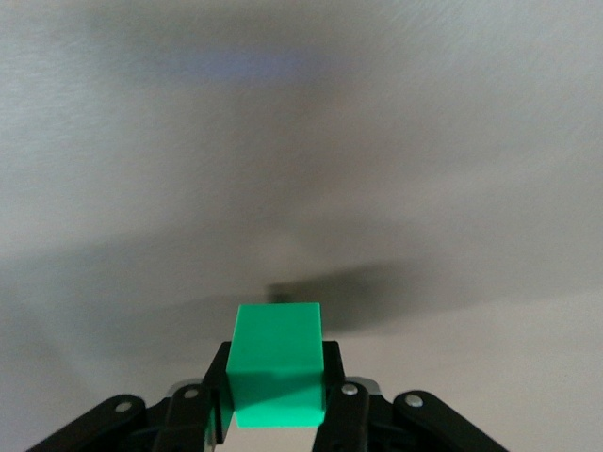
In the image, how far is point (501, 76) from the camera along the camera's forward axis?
0.399ft

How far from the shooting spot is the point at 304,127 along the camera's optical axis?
0.440 ft

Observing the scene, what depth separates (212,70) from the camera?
12.4 centimetres

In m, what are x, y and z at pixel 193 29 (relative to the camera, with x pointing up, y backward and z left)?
(0.065, -0.118, 0.036)

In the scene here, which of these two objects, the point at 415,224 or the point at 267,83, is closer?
the point at 267,83

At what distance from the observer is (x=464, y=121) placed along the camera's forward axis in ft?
0.427

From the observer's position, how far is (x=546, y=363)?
7.54 inches

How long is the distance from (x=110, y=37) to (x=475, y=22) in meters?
0.119

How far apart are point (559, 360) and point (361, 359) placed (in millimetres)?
103

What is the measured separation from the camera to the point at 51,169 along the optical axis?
14.6 cm

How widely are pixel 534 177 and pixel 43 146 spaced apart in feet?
0.627

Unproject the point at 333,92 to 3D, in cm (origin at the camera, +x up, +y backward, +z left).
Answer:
(4.7, -12.7, -1.0)

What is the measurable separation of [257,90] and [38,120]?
8.5 centimetres

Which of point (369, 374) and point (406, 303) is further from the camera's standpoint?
point (369, 374)

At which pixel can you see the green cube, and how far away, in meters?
(276, 363), 0.127 meters

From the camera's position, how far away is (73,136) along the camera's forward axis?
13.9cm

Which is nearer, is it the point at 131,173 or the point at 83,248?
the point at 131,173

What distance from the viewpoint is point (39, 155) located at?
0.470 ft
